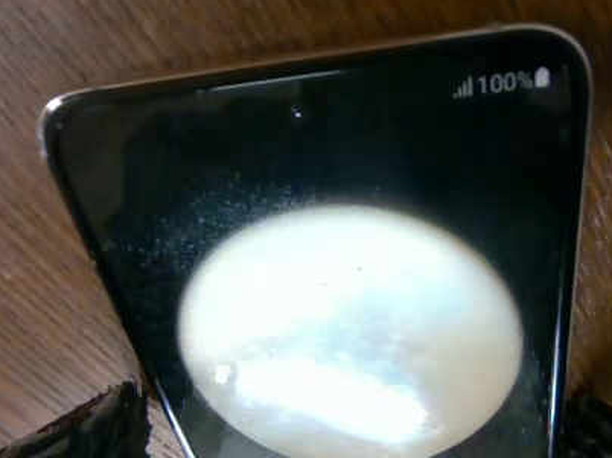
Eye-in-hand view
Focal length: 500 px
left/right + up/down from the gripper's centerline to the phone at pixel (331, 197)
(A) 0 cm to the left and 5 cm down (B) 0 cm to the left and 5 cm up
B
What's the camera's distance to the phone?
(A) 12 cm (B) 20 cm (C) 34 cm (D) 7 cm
D
